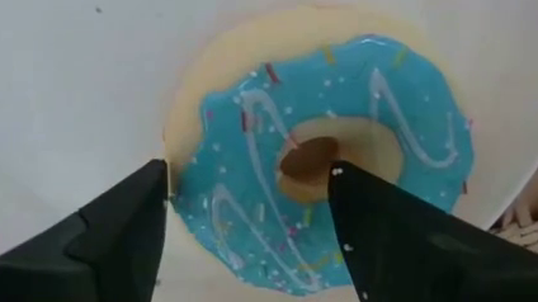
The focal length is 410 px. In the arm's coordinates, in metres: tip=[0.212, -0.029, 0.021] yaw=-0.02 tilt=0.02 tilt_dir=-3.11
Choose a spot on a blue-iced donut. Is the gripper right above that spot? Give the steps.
Blue-iced donut: pixel (325, 174)
Where the gripper would land: (256, 185)
Offset right in the picture ≈ 0.019 m
Offset up in the picture ≈ 0.003 m
Picture right, in the arm's axes = (cos(yaw), sin(yaw)) = (cos(-0.02), sin(-0.02)) = (1.000, -0.020)
Picture up, in the arm's axes = (-sin(yaw), cos(yaw)) = (0.020, 1.000)
Move = offset right · picture right + offset up · picture up = 0.019 · (1.000, -0.020) + 0.003 · (0.020, 1.000) = (0.019, 0.003) m
New position = tip + move = (0.212, -0.029) + (0.019, 0.003) = (0.231, -0.026) m
Distance to move = √(0.019² + 0.003²) = 0.019 m
Lined up (within 0.02 m)? 0.019 < 0.02, so yes
